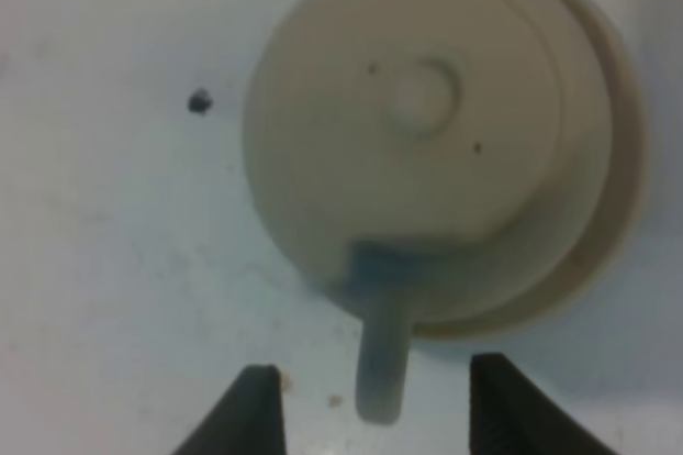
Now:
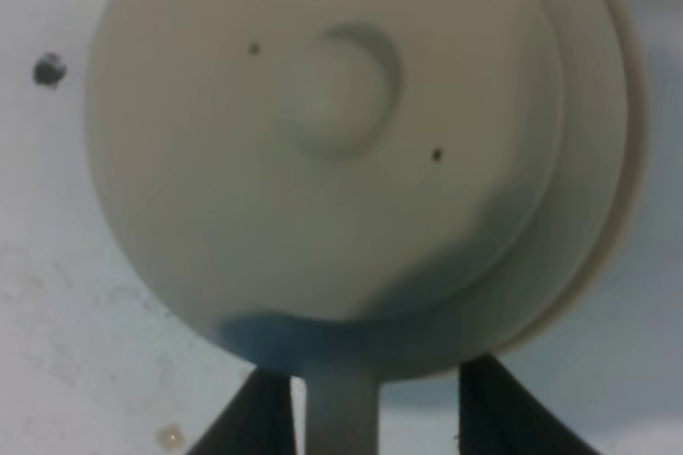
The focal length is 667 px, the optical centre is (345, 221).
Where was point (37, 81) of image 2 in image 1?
[191, 109]
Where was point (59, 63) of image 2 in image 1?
[207, 96]
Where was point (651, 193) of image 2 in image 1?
[664, 186]
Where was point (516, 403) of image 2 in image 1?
on the gripper
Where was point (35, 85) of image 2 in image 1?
[189, 112]
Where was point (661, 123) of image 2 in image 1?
[669, 132]
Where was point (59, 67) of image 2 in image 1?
[207, 99]
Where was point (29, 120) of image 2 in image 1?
[183, 138]
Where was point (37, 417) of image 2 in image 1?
[178, 367]
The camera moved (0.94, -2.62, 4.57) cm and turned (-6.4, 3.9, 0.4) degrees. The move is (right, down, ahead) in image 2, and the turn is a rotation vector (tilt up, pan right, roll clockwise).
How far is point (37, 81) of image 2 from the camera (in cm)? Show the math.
Same point in image 1: (191, 109)
Lens distortion: small
Corrected for the turn = (191, 109) rotated by (6.4, -3.9, -0.4) degrees = (137, 29)
Shift in x = 137 - 37 = 100 px
Pixels from centre = 137 - 345 = -208 px
Depth = (focal length · move right - pixels from centre · move ahead) / shift = (667 · 0.94 - (-208) · 4.57) / 100 = (626.98 - (-950.56)) / 100 = 1577.54 / 100 = 15.8 cm
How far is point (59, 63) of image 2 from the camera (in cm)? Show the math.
Same point in image 1: (207, 96)
Lens distortion: small
Corrected for the turn = (207, 96) rotated by (6.4, -3.9, -0.4) degrees = (153, 15)
Shift in x = 153 - 59 = 94 px
Pixels from centre = 153 - 345 = -192 px
Depth = (focal length · move right - pixels from centre · move ahead) / shift = (667 · 0.94 - (-192) · 4.57) / 94 = (626.98 - (-877.44)) / 94 = 1504.42 / 94 = 16.0 cm
